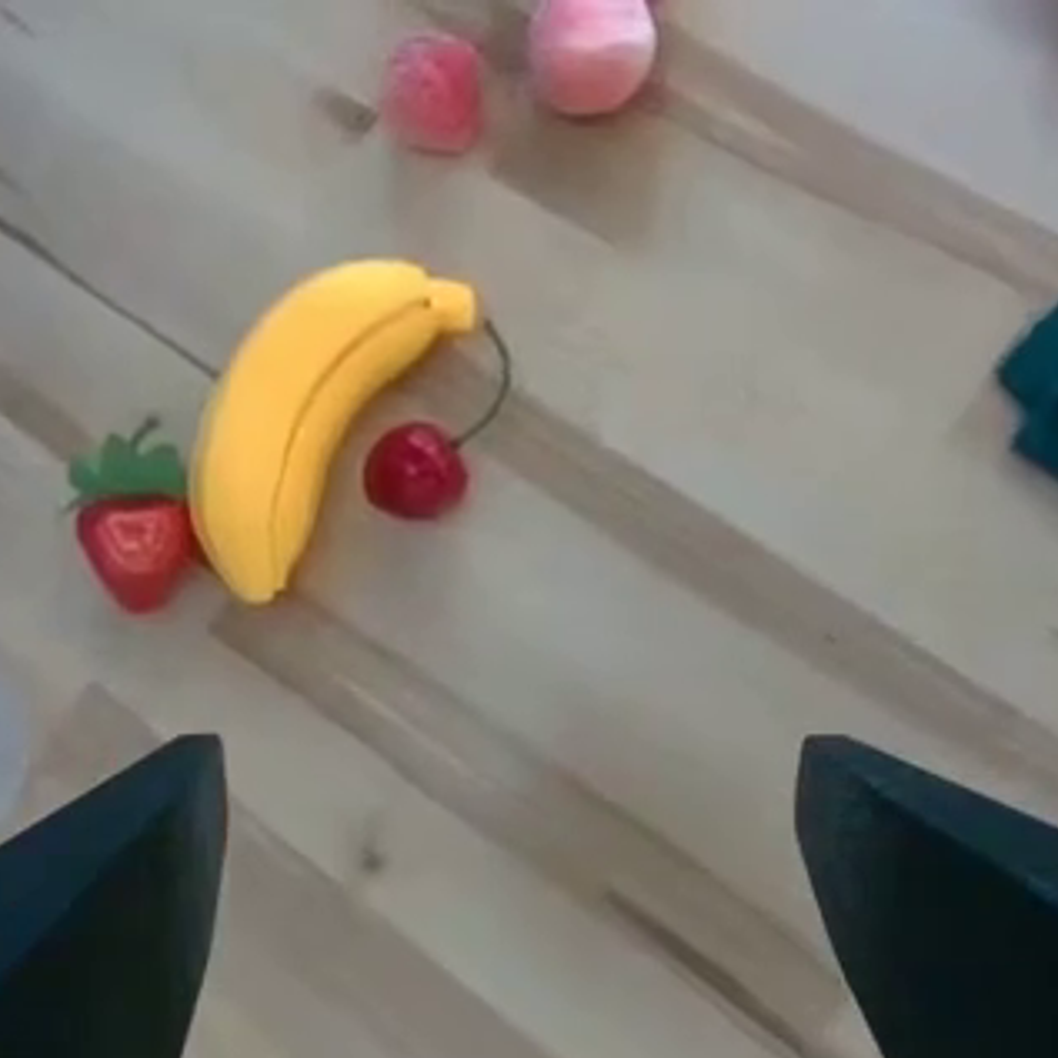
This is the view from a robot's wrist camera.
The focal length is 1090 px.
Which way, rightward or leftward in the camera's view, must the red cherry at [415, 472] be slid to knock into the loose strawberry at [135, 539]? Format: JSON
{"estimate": "leftward"}

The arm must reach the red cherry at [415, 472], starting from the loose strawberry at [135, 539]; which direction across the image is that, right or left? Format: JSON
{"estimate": "right"}

